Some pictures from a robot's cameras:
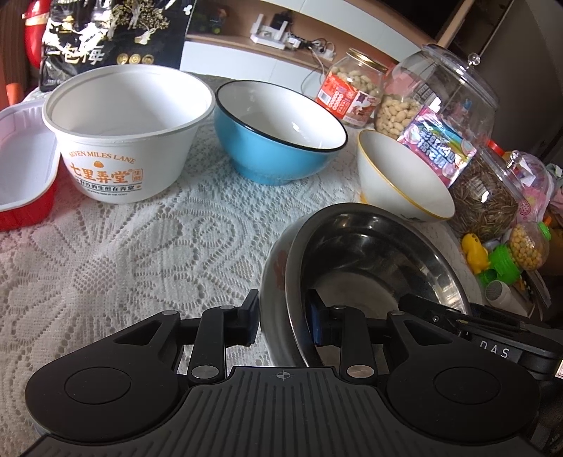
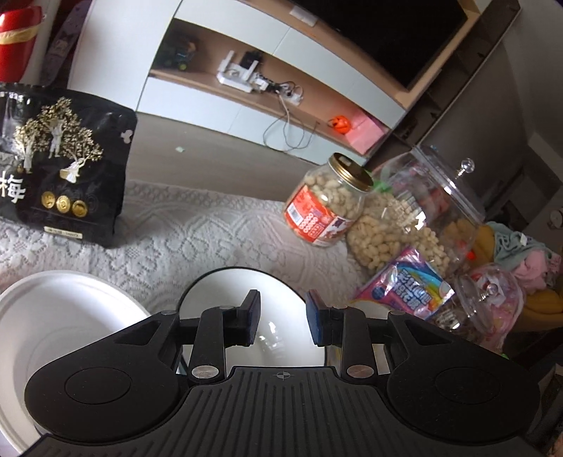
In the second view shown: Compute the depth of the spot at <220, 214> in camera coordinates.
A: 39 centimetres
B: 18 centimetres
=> A
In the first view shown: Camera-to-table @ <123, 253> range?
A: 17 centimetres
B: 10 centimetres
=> A
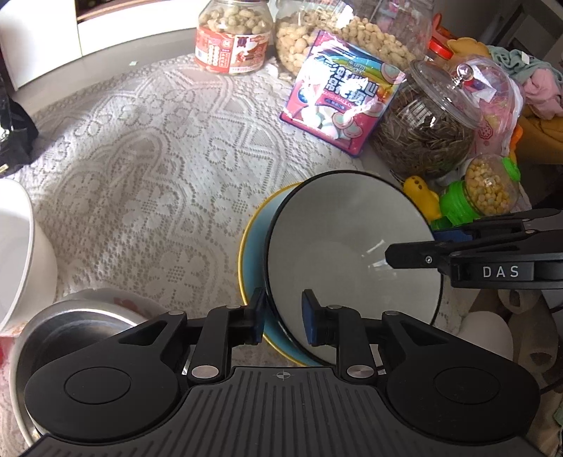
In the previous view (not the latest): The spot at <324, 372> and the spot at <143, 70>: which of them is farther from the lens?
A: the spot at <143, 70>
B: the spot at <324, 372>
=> A
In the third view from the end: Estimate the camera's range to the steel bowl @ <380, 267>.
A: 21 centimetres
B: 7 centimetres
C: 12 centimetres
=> A
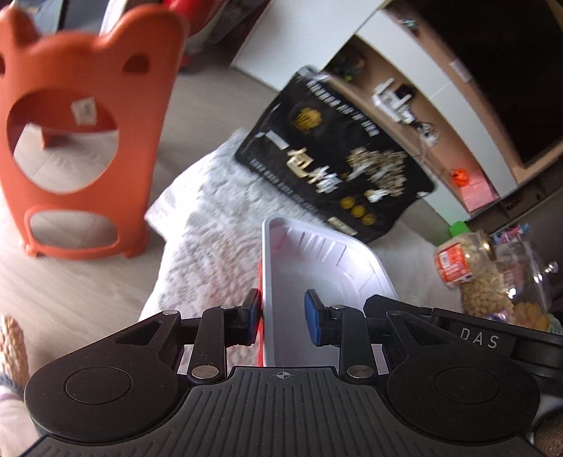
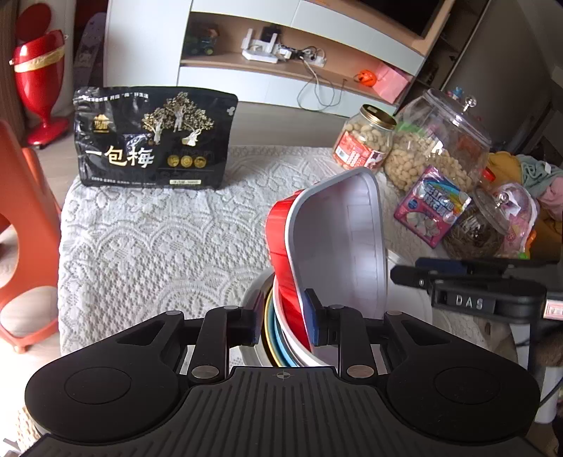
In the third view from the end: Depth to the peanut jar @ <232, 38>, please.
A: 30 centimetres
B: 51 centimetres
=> A
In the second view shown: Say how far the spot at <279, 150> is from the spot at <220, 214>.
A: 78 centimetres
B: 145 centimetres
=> B
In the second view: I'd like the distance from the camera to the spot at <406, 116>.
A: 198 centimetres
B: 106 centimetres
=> A
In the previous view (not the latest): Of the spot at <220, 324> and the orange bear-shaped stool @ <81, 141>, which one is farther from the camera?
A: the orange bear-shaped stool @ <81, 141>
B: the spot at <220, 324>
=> A
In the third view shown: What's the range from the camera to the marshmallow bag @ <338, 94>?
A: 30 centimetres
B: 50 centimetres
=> A
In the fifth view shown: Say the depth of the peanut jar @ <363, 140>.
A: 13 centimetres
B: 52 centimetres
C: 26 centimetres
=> B
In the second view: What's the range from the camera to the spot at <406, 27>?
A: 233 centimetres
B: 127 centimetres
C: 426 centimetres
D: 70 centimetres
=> B
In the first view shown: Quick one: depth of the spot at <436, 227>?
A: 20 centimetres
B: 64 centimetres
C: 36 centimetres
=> C
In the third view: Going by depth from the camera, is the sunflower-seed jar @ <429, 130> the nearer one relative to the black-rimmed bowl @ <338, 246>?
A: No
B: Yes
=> A
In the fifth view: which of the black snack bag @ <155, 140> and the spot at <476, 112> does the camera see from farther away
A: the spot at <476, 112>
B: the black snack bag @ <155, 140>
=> A
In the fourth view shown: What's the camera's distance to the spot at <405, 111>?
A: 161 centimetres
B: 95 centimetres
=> A
